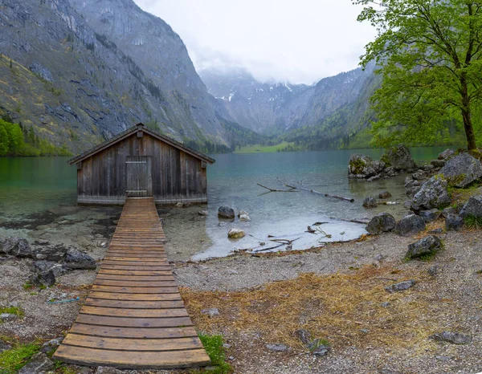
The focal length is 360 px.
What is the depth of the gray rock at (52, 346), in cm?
590.2
